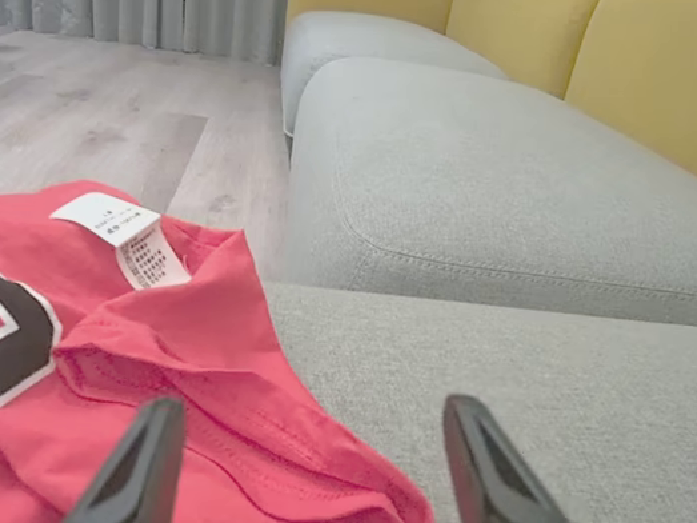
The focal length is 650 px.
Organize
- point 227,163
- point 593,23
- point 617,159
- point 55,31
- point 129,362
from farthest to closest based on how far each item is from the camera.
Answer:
1. point 55,31
2. point 227,163
3. point 593,23
4. point 617,159
5. point 129,362

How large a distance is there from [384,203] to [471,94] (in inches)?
24.37

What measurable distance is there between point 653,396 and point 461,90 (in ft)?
3.120

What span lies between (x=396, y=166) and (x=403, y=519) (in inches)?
21.85

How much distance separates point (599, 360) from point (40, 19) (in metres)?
3.689

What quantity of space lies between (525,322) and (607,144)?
0.688m

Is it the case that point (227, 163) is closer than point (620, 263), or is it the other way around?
point (620, 263)

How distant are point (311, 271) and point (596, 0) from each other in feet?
4.172

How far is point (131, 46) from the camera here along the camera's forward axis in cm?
342.0

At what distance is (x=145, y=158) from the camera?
176.6 cm

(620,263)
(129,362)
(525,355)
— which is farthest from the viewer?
(620,263)

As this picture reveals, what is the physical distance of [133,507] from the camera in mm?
74

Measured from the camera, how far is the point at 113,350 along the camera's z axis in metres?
0.194

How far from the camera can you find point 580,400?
28.8 centimetres

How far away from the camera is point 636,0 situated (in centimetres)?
138.7

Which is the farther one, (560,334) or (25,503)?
(560,334)

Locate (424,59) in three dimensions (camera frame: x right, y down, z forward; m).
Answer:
(0.183, -0.486, 1.696)

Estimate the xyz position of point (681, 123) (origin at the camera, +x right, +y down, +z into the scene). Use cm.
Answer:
(54.8, -22.3, 114.4)

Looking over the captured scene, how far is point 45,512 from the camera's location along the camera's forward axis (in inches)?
6.13

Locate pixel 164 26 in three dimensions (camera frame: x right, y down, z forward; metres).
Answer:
(-0.936, -1.183, 3.461)

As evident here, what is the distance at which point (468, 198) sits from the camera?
642mm

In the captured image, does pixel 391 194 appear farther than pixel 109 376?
Yes

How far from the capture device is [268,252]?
4.312 ft
